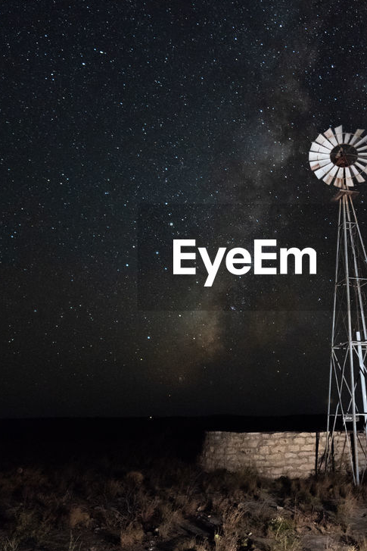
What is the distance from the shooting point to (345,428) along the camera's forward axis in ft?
56.0

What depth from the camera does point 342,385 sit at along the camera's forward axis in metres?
17.6

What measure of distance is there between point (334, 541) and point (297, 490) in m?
4.35

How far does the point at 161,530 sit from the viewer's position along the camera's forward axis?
1205cm

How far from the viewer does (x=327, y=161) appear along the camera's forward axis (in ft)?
56.3

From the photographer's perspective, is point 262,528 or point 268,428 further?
point 268,428

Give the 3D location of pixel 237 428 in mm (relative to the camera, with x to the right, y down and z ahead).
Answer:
(4701, 12901, 44497)

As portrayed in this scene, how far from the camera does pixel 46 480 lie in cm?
1752

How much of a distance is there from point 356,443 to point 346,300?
179 inches

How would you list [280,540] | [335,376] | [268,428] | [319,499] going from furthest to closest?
[268,428] → [335,376] → [319,499] → [280,540]

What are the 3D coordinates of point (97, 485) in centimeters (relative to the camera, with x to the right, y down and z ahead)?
(-259, 653, 1694)

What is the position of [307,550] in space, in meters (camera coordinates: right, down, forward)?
(2.49, 5.46, 10.45)

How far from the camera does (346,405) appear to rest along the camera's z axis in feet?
60.6

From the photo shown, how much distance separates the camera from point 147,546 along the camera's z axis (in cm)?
1131

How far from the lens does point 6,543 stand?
10.9 meters

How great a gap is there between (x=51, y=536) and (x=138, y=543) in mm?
2103

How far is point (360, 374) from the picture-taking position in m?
16.3

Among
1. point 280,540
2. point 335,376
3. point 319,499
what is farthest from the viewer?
point 335,376

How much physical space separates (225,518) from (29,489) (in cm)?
656

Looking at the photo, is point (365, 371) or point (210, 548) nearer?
point (210, 548)

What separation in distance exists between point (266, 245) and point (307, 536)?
10.2 metres

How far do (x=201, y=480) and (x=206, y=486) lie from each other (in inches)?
32.7

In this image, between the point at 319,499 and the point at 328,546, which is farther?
the point at 319,499
